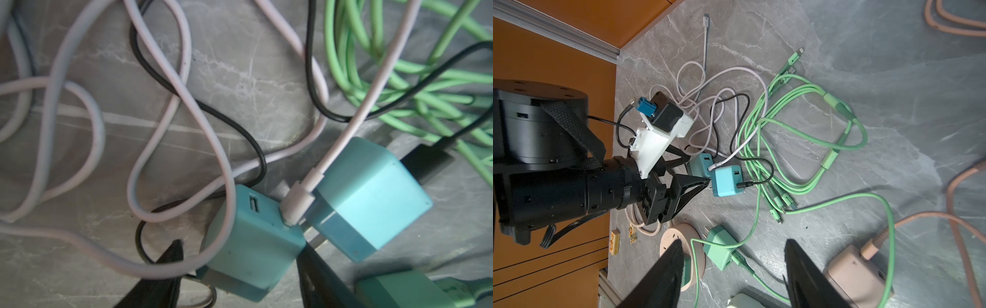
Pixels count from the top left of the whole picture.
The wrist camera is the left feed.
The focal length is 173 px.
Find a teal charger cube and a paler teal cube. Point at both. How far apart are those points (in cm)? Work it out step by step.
Teal charger cube: at (256, 234), depth ~ 7.5 cm
Paler teal cube: at (373, 197), depth ~ 7.5 cm
Difference in the image plane ~ 5.3 cm
Depth difference = 7.5 - 7.5 = 0.0 cm
Distance = sqrt(difference in the image plane**2 + depth difference**2) = sqrt(5.3**2 + 0.0**2) = 5.3 cm
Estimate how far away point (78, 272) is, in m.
0.114
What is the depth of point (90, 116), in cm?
8.2
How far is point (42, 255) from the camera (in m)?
0.110
